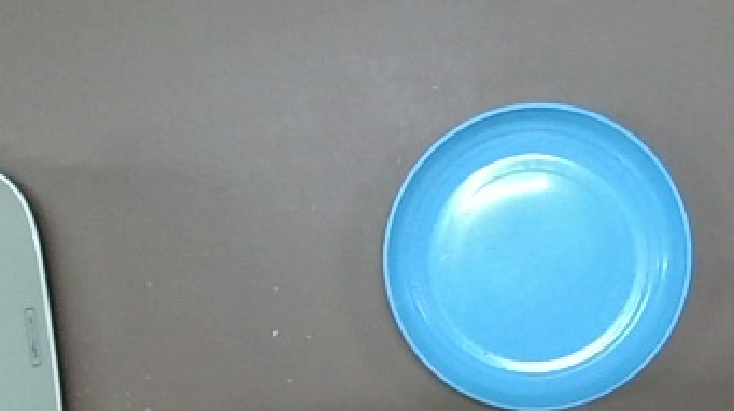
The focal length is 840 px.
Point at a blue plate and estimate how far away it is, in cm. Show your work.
Location: (537, 229)
Edges: (538, 104), (538, 409)
Size in pixels = 409 − 104 = 305 px
True size ≈ 19.9 cm
Distance = focal length × true size ÷ size in pixels = 840 × 19.9 ÷ 305 = 54.8 cm
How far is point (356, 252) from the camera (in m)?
0.56
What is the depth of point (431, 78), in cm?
55.2
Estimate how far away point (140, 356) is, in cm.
57.0
